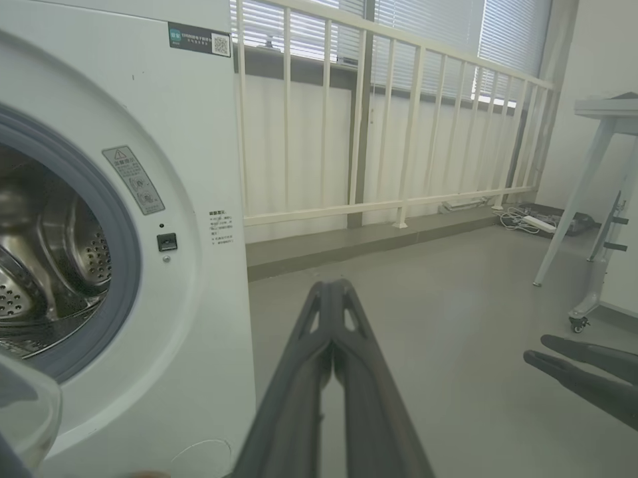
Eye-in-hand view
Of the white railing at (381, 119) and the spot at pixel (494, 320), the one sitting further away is the white railing at (381, 119).
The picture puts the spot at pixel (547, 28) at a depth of 1.96 metres.
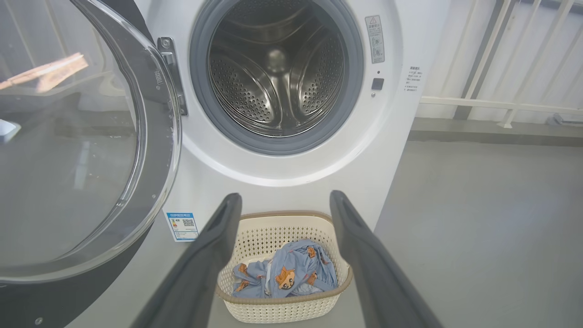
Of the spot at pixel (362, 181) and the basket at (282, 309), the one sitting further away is the spot at pixel (362, 181).
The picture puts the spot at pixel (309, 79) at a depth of 0.47 metres.
